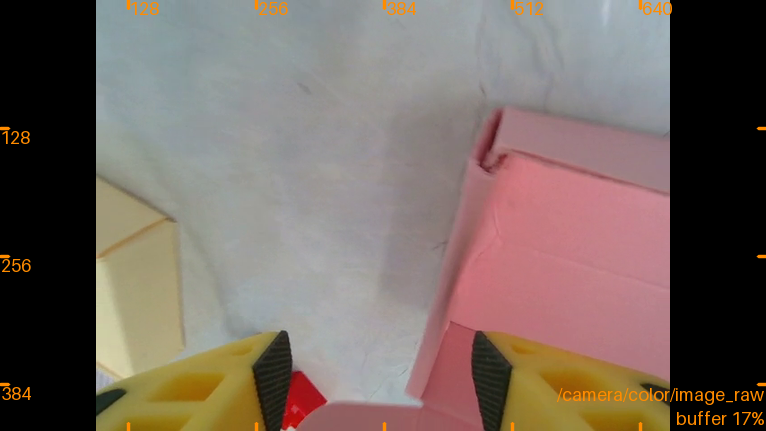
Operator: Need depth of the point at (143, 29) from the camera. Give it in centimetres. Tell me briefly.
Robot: It's about 14.8 centimeters away.
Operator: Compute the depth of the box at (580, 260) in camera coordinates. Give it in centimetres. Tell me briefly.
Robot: I'd say 12.5 centimeters.
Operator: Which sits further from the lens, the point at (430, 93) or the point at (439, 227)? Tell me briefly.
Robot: It would be the point at (439, 227).
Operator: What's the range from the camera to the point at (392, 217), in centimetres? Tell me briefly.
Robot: It's roughly 14.7 centimeters from the lens.
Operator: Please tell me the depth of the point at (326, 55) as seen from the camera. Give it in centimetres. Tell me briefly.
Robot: Approximately 12.3 centimeters.
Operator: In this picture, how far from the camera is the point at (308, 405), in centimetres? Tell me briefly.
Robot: The depth is 23.4 centimeters.
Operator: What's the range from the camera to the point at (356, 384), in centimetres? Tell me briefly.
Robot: Around 22.3 centimeters.
